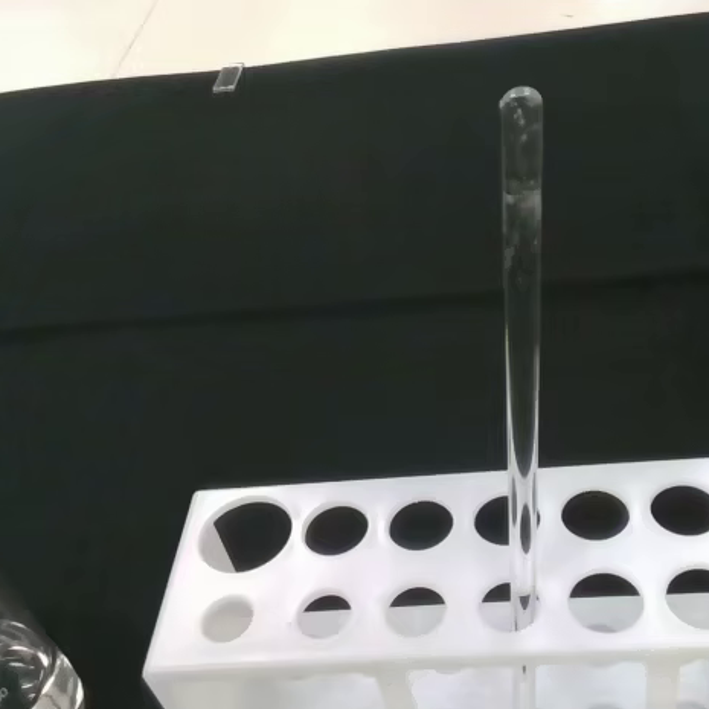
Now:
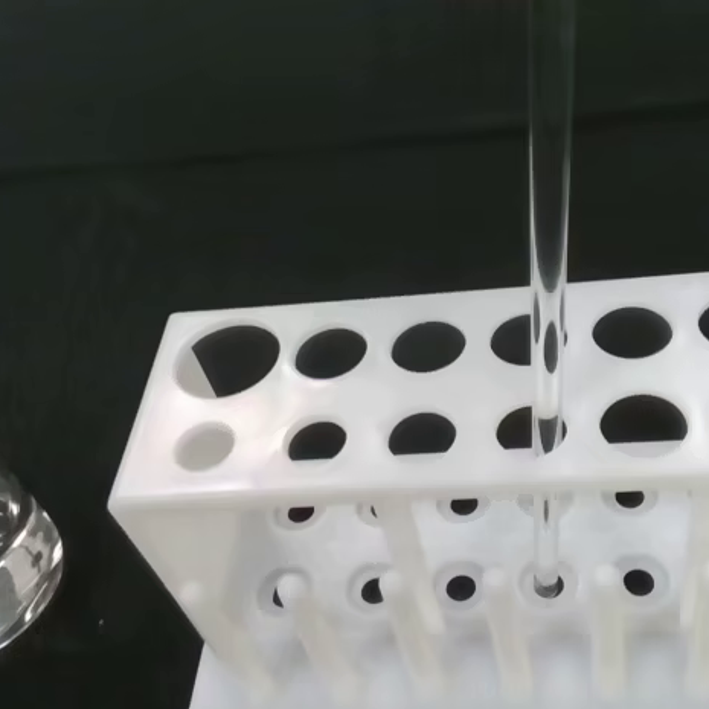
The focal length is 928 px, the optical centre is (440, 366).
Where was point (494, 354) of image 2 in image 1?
[478, 533]
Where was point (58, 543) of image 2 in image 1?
[79, 690]
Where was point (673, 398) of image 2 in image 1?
[630, 578]
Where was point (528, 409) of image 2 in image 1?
[507, 585]
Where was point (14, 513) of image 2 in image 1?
[44, 665]
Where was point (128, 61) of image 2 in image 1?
[141, 221]
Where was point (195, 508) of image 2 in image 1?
[219, 676]
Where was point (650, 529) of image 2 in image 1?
[615, 681]
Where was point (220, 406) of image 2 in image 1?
[240, 580]
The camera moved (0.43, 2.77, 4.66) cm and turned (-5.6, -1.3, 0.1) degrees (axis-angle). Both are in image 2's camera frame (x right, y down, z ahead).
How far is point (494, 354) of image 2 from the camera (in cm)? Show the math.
Same point in image 1: (478, 533)
Lens distortion: small
Without the rotation = (478, 533) rotated by (5.6, 1.3, -0.1) degrees = (499, 441)
Parallax in y = 441 - 354 = 87 px
Pixels from centre = 441 - 366 = 75 px
Depth = (focal length * move down - pixels from centre * move ahead) / parallax = (928 * 2.77 - 75 * 4.66) / 87 = (2570.56 - 349.5) / 87 = 2221.06 / 87 = 25.5 cm
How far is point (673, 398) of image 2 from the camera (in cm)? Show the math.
Same point in image 1: (630, 578)
Lens distortion: small
Without the rotation = (630, 578) rotated by (5.6, 1.3, -0.1) degrees = (649, 485)
Parallax in y = 485 - 398 = 87 px
Pixels from centre = 485 - 366 = 119 px
Depth = (focal length * move down - pixels from centre * move ahead) / parallax = (928 * 2.77 - 119 * 4.66) / 87 = (2570.56 - 554.54) / 87 = 2016.02 / 87 = 23.2 cm
